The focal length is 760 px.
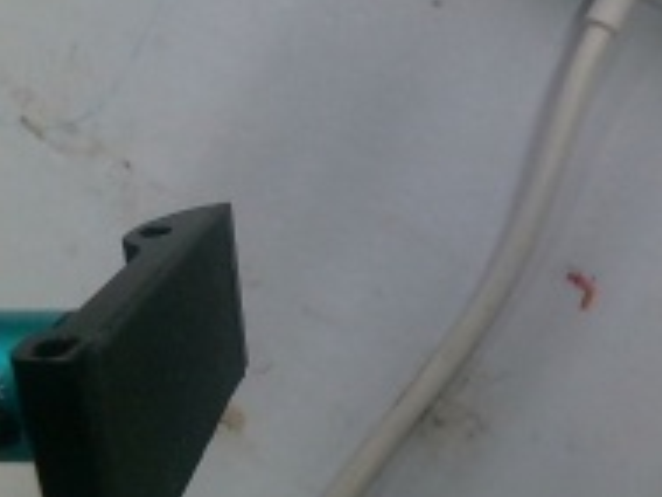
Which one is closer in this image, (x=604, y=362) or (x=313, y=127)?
(x=604, y=362)

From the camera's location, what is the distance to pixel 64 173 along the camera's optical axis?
0.25 meters

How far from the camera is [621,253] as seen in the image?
0.677 feet

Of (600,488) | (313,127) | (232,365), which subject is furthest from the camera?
(313,127)

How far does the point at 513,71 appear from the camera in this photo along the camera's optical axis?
215 mm

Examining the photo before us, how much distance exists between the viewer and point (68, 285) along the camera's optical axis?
9.65 inches

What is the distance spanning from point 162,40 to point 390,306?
0.349ft

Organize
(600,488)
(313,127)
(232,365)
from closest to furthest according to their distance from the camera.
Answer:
(232,365) → (600,488) → (313,127)

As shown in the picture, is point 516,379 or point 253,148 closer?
point 516,379

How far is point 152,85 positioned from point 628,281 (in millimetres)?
153

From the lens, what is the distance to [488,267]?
0.704ft

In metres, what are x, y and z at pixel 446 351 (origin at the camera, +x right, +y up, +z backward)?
(0.033, -0.030, -0.216)

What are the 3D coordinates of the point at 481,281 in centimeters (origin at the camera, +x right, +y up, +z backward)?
(4.4, -1.0, -21.5)

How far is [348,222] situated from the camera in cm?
22.5

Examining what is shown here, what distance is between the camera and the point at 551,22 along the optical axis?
213 mm

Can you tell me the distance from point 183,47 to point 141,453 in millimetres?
177

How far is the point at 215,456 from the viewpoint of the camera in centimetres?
23.3

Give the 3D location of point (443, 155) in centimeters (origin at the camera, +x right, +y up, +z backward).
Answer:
(3.3, 2.7, -21.9)

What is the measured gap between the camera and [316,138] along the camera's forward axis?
0.749 feet

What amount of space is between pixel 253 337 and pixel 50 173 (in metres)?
0.08

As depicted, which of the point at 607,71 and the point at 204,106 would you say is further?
the point at 204,106

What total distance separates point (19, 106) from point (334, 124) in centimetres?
9.9
